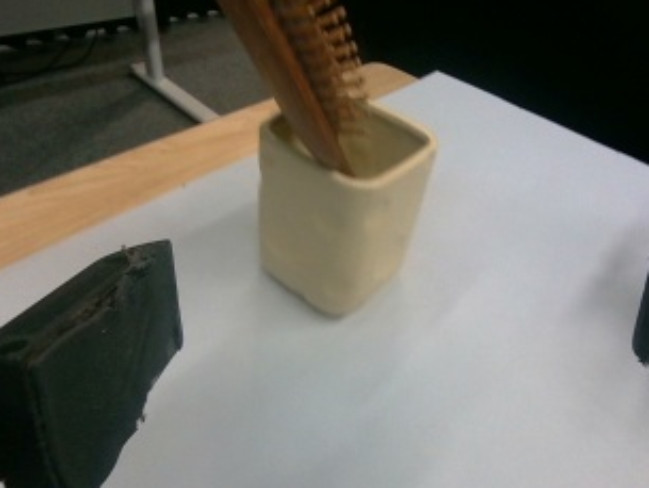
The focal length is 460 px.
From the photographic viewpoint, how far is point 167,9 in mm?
2088

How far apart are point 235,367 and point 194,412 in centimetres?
3.2

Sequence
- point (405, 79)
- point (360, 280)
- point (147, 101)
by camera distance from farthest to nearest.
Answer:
point (147, 101) → point (405, 79) → point (360, 280)

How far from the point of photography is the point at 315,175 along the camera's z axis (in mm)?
233

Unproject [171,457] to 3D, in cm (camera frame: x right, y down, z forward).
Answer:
(-7.4, 10.4, 23.2)

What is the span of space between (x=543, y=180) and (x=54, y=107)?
1648 millimetres

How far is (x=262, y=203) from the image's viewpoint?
11.02 inches

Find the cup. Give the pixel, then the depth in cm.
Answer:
(343, 216), 23.7 cm

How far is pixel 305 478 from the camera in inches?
9.01

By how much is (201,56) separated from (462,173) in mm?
1808

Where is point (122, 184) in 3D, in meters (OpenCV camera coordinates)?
(-0.171, -0.051, 0.409)

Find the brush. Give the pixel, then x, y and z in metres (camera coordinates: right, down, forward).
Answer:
[301,60], at (-0.009, -0.074, 0.188)

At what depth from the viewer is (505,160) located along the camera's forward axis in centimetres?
46.5

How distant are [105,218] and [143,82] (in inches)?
62.00

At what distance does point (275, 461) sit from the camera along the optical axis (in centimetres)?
23.4

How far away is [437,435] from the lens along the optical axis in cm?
24.9

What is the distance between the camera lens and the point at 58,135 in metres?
1.50

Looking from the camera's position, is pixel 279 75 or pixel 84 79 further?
pixel 84 79

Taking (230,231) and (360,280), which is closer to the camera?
(360,280)
